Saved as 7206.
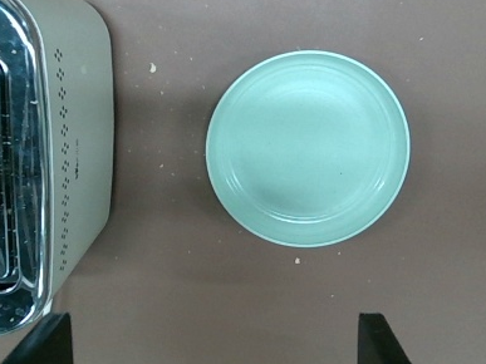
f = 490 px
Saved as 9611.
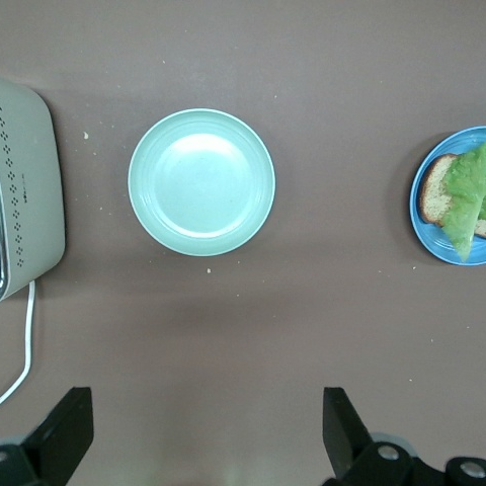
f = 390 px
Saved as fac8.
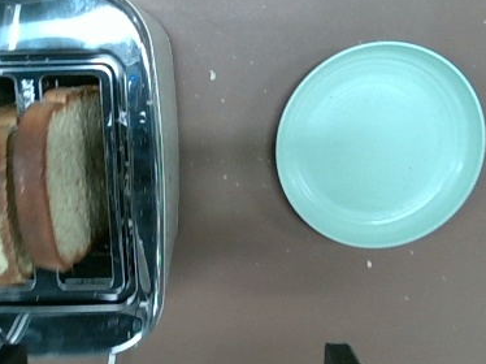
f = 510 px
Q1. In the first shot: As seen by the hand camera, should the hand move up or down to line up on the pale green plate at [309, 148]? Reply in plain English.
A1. To face the pale green plate at [309, 148] head-on, the arm should shift in its camera frame up.

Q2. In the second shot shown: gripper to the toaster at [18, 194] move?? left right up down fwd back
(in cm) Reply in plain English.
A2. To bring the fingertips to the toaster at [18, 194], the gripper must move 21.6 cm left, 9.6 cm up and 25.4 cm forward.

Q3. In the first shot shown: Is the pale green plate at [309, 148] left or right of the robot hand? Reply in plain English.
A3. Compared with the jaws, the pale green plate at [309, 148] is off to the right.

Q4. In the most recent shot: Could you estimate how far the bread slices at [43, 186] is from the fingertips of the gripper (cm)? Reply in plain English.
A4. The distance from the fingertips to the bread slices at [43, 186] is 14.0 cm.

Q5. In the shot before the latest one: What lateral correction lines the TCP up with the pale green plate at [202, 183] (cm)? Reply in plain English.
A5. Taken left-right from the claw, the pale green plate at [202, 183] is located 3.5 cm left.

